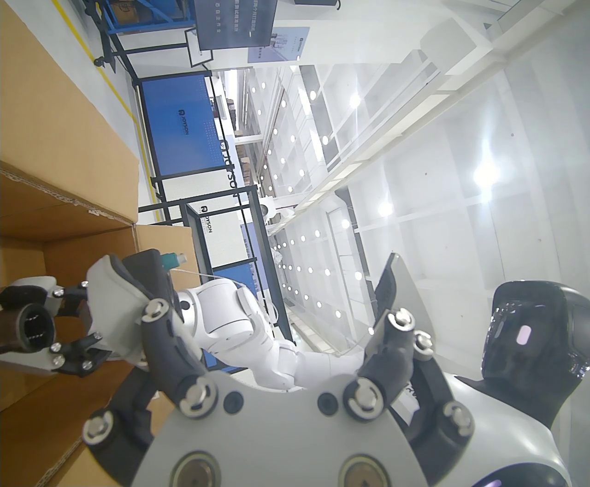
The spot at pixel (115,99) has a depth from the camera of 7.7 feet.
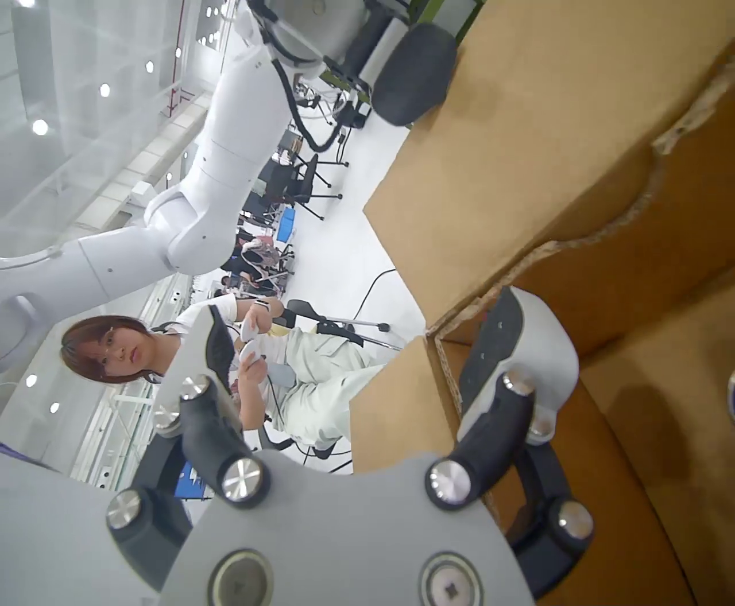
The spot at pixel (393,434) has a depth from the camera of 0.6 feet.
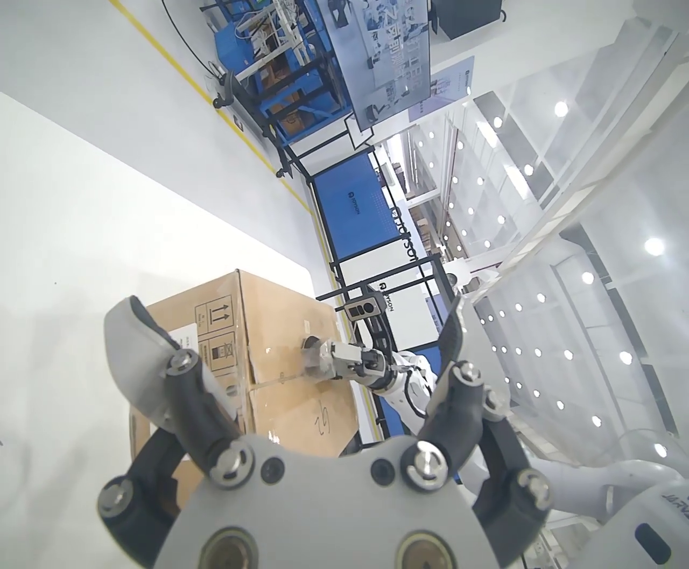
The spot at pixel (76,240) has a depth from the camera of 0.9 feet.
